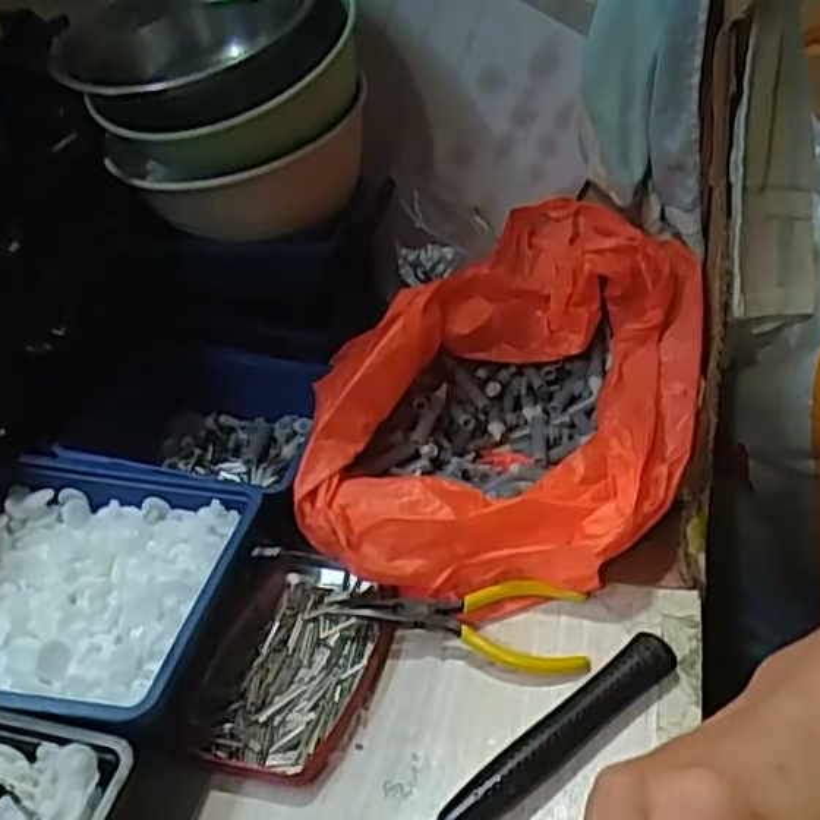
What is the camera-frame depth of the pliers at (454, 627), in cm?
44.1
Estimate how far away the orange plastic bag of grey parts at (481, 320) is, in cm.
52.6
